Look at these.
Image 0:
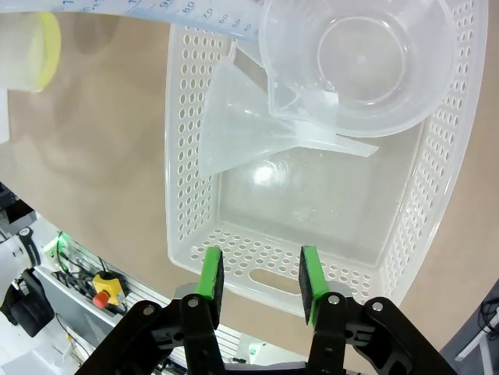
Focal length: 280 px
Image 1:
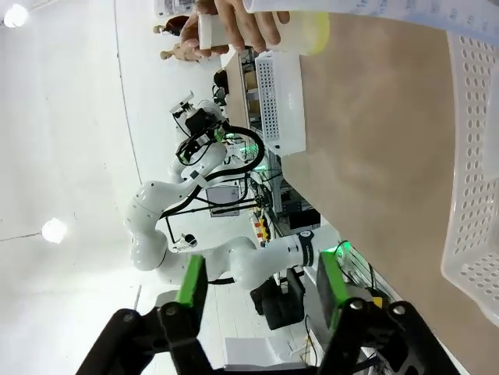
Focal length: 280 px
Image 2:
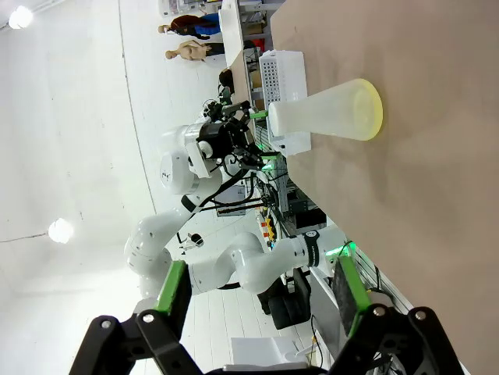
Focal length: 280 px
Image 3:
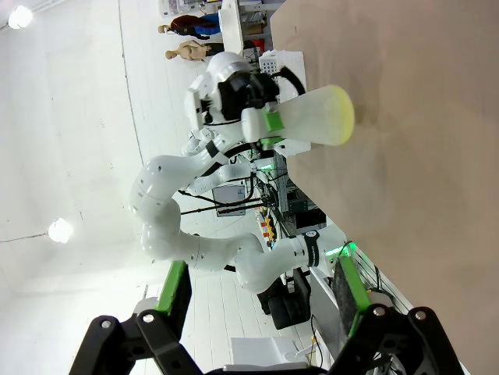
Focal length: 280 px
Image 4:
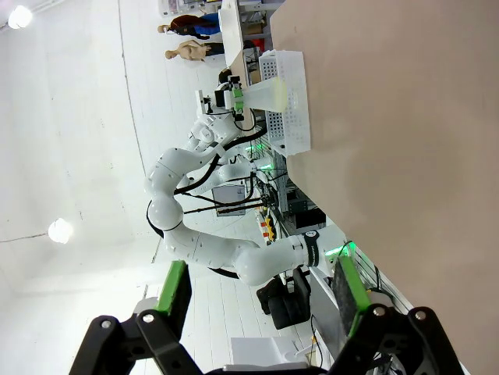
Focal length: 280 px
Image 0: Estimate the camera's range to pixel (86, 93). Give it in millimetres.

Its depth is about 333 mm.

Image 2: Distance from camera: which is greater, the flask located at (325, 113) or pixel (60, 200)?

Pixel (60, 200) lies farther out.

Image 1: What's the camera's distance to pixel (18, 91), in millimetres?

3217 mm from the camera.

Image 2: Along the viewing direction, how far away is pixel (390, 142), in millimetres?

It's 398 mm away.

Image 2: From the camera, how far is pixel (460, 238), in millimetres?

It's about 275 mm away.

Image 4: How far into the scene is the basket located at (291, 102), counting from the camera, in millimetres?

Its depth is about 705 mm.

